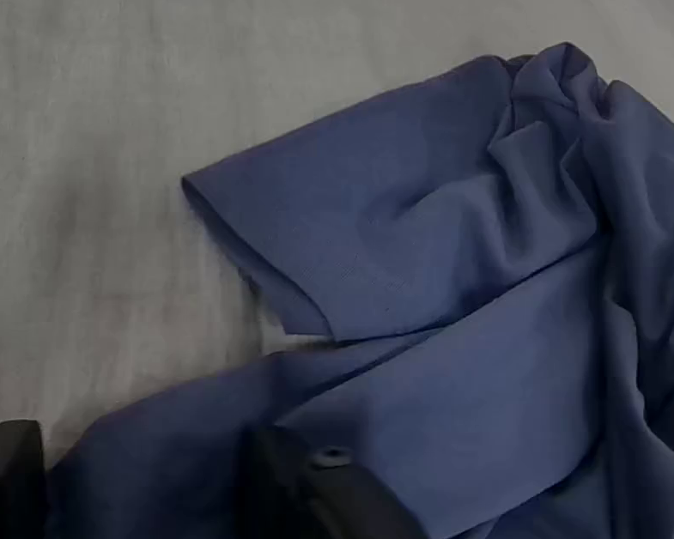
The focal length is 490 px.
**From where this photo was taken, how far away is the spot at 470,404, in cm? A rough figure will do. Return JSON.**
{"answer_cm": 16}

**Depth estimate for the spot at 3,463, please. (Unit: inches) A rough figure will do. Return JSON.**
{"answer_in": 3}

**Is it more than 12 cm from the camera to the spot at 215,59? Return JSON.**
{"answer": true}

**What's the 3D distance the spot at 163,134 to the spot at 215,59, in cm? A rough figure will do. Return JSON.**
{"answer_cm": 4}

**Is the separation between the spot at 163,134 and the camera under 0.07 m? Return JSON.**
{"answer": false}

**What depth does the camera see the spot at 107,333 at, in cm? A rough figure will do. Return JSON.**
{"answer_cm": 11}

